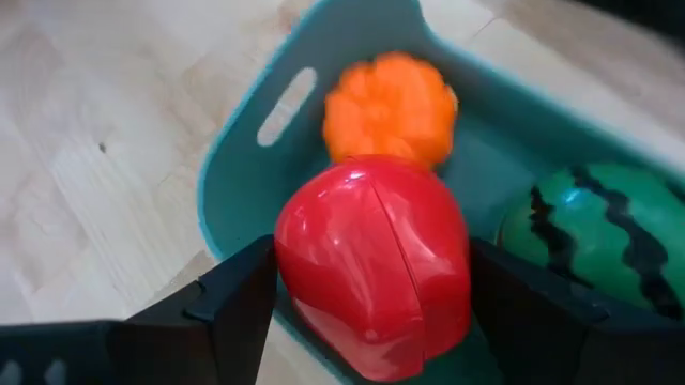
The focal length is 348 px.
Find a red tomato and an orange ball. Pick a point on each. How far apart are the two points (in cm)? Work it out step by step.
Red tomato: pixel (373, 266), depth ≈ 8.4 cm
Orange ball: pixel (391, 107), depth ≈ 13.3 cm
Gap in the image plane ≈ 5.2 cm
Depth gap = 13.3 - 8.4 = 4.9 cm
Straight-line distance = √(gap in the image plane² + depth gap²) = √(5.2² + 4.9²) = 7.1 cm
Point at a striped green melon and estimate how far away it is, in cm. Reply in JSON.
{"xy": [594, 235], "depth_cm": 9.3}
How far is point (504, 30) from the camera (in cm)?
17.1
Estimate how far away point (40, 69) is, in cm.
23.0
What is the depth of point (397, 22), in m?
0.136
